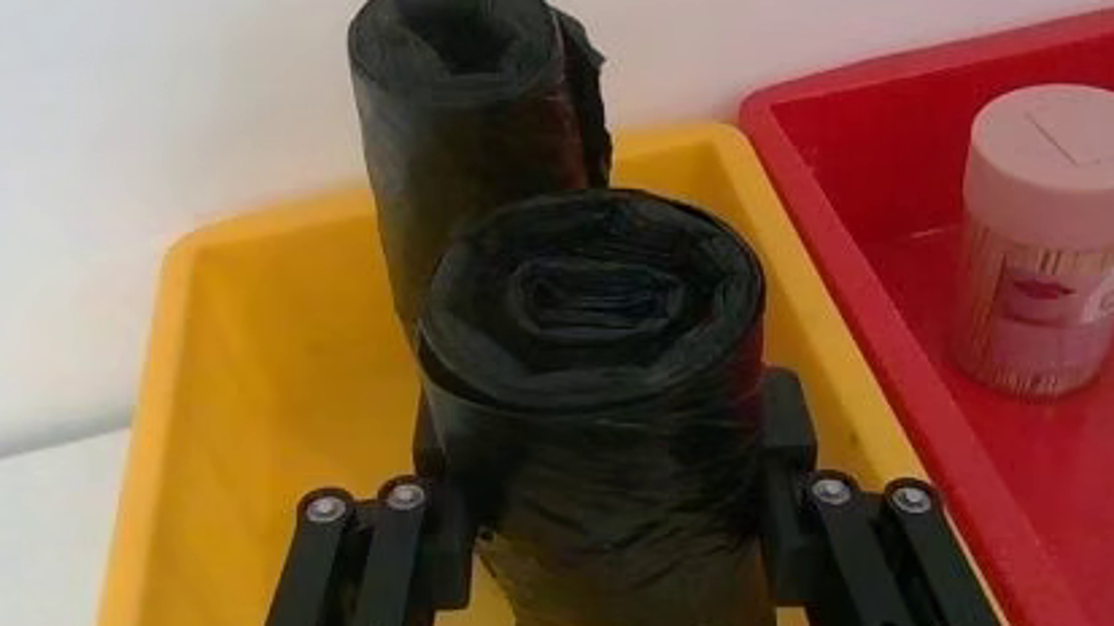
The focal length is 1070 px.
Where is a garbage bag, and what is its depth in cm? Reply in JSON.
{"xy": [478, 76], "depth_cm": 20.0}
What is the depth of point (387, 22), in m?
0.213
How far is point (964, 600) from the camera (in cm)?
14.0
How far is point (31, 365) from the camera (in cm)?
34.8
